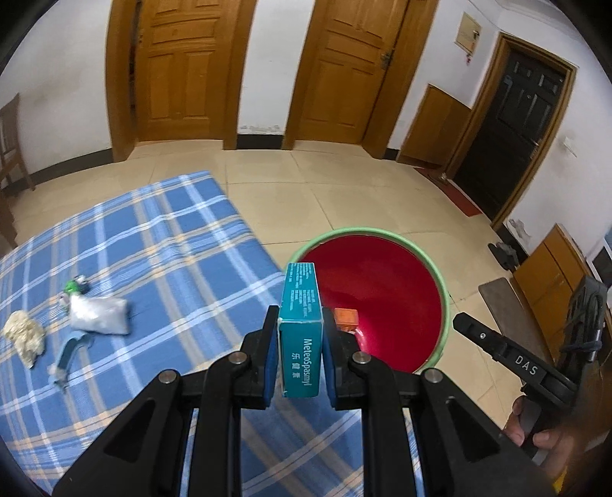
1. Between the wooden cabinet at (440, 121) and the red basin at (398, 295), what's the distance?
229.7 cm
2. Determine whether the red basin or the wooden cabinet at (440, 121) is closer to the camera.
the red basin
